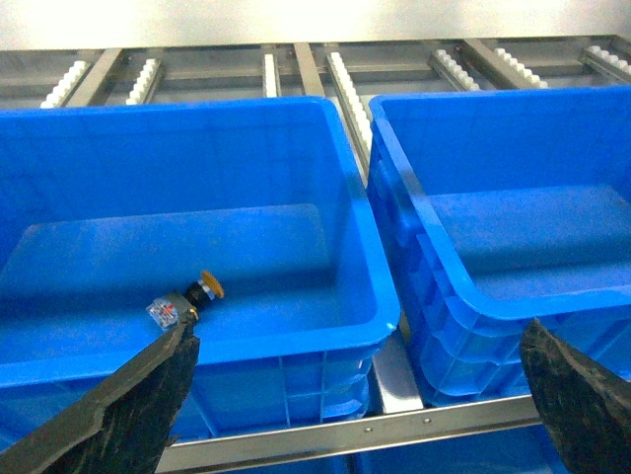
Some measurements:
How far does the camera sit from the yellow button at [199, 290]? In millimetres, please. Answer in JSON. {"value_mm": 435}
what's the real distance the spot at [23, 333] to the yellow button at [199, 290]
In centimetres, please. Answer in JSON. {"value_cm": 19.7}
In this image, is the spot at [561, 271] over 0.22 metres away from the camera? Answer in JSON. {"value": true}
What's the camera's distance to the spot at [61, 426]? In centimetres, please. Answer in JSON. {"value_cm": 6.5}
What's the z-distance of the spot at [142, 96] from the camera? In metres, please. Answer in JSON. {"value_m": 0.865}
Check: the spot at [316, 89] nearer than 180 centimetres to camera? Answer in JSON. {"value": true}
